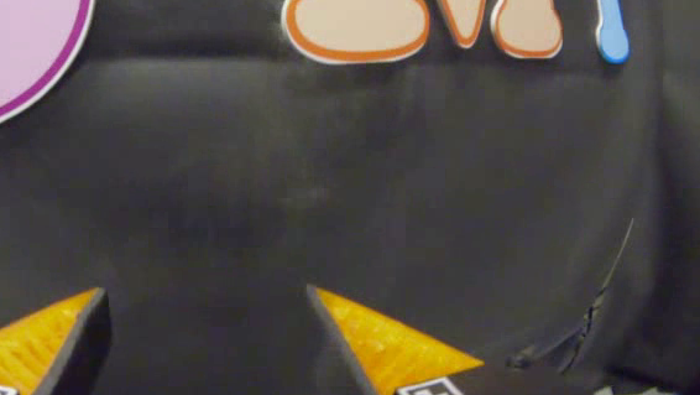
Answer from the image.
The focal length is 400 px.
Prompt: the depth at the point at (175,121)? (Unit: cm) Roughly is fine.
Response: 22

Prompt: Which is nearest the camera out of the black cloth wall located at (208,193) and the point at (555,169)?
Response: black cloth wall located at (208,193)

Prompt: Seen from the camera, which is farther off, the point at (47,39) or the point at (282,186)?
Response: point at (282,186)

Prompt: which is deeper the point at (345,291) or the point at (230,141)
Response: point at (345,291)

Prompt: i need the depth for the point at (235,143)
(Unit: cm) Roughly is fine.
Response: 24

